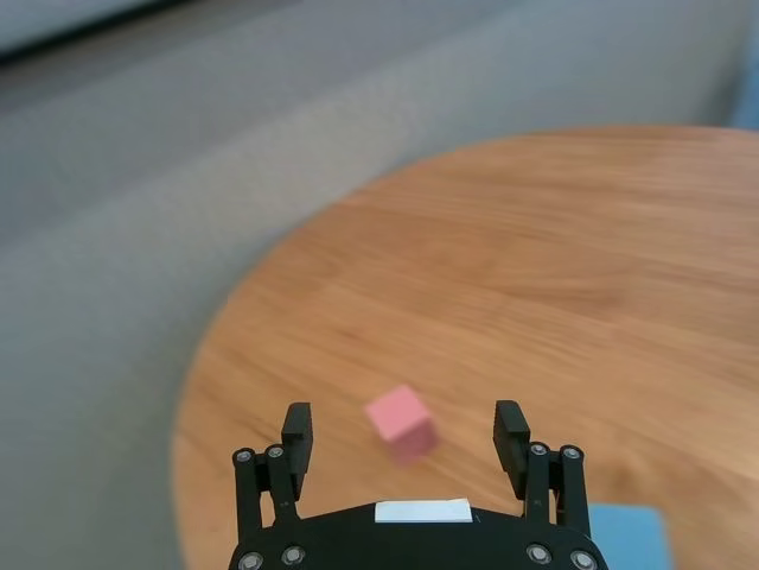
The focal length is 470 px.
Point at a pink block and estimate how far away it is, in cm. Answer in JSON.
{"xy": [401, 420], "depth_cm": 26.8}
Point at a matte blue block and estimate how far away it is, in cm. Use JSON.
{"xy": [629, 533], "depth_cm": 19.2}
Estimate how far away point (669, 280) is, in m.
0.33
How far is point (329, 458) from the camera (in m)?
0.30
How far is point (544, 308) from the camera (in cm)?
34.6
